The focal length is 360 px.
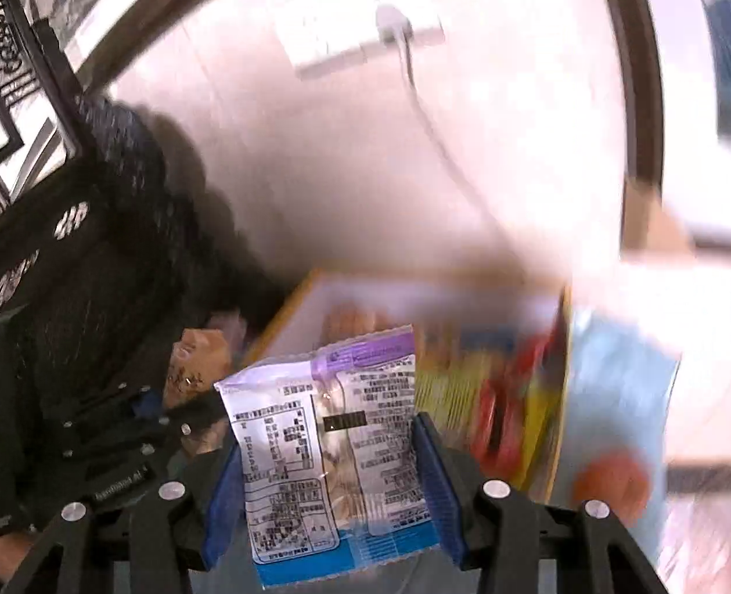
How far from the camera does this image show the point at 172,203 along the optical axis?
44.3 centimetres

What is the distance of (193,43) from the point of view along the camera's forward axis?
13.22 inches

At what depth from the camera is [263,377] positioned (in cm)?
10.6

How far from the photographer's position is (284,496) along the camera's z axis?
10.0 cm

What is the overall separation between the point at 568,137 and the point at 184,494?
401 millimetres

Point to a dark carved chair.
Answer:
(21,278)

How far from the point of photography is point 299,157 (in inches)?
16.96

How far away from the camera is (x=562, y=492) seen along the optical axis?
0.887 feet

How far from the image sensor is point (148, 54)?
1.163 feet

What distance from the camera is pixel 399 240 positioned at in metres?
0.471

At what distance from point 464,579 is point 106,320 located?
0.577 meters

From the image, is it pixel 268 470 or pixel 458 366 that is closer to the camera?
pixel 268 470

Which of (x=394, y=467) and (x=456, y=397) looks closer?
(x=394, y=467)

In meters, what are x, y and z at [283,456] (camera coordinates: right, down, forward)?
(-0.026, 0.050, 0.103)

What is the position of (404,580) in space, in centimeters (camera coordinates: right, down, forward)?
(4.3, 25.9, 25.1)

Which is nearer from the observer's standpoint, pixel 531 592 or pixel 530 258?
pixel 531 592

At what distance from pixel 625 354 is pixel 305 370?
0.402 m

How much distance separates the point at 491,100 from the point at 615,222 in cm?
19.3
